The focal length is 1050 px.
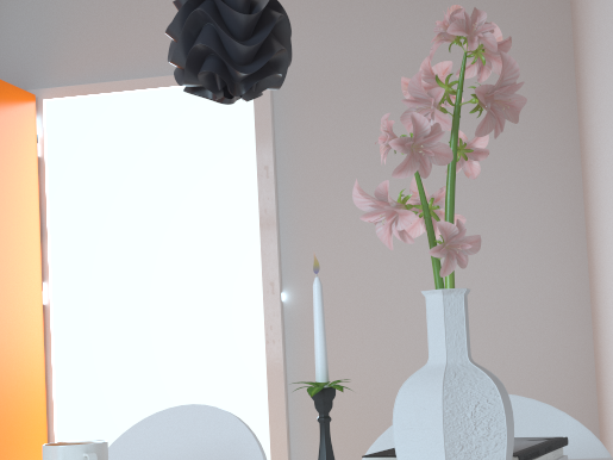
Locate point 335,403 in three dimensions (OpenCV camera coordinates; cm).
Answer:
(11, 64, 387)

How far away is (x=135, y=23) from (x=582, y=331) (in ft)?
6.79

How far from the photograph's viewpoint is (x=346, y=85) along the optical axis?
400cm

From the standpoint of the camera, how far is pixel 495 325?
150 inches

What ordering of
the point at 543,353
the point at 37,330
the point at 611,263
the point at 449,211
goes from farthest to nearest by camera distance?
1. the point at 37,330
2. the point at 543,353
3. the point at 611,263
4. the point at 449,211

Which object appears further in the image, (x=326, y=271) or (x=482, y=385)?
(x=326, y=271)

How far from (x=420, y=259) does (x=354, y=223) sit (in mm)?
282

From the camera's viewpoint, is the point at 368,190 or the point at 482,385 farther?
the point at 368,190

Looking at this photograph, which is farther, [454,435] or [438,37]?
[438,37]

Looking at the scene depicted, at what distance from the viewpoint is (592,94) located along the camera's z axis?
330 cm

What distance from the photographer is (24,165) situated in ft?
13.2

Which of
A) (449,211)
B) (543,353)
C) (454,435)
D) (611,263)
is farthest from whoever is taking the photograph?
(543,353)

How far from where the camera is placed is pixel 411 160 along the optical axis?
46.4 inches

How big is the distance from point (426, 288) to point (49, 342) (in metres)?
1.47

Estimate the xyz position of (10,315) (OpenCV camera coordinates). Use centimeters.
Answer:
(-108, 31, 382)

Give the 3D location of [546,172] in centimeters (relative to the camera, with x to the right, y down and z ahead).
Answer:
(87, -21, 383)

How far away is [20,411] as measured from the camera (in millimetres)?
3827

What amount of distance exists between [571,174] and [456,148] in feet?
8.81

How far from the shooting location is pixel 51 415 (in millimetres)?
4028

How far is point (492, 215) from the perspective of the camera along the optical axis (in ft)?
12.6

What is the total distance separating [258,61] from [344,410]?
2607mm

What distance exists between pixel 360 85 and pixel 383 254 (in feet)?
2.11

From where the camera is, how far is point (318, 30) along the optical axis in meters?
4.04
